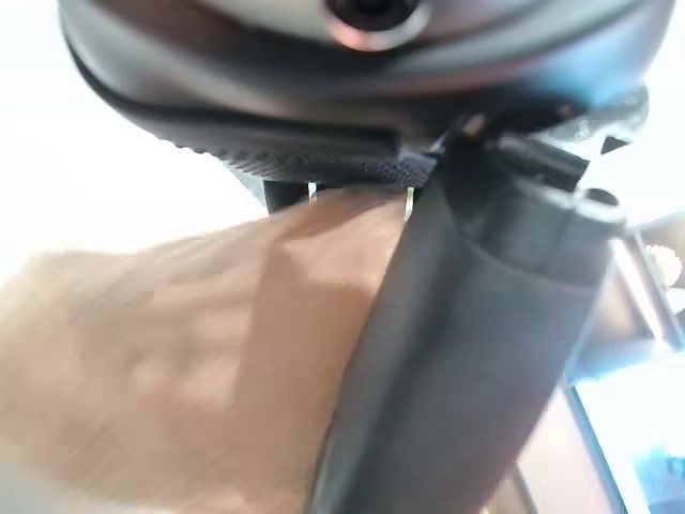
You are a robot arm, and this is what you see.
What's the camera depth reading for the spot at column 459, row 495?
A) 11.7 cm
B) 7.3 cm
B
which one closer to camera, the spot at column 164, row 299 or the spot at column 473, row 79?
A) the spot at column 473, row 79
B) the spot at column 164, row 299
A
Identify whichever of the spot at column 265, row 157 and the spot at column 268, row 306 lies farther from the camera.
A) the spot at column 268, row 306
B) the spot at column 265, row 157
A
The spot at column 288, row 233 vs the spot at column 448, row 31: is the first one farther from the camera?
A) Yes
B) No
A
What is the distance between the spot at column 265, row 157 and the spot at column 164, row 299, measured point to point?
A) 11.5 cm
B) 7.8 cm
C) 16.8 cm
B
